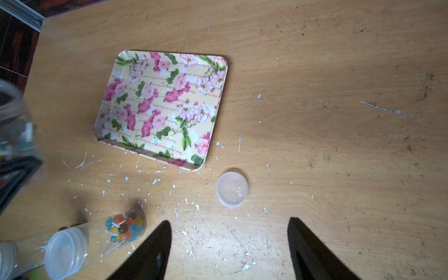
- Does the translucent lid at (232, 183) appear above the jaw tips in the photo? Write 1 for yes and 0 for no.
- 1
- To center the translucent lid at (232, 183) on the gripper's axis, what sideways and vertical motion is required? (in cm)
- right by 0.8 cm and down by 9.8 cm
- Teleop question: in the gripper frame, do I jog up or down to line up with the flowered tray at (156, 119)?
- down
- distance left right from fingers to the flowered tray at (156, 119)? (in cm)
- left by 15.4 cm
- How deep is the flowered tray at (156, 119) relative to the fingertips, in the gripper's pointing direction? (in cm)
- 25.5 cm
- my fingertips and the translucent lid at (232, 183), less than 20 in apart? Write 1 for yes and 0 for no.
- 1
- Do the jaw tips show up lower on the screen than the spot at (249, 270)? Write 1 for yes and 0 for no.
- 0
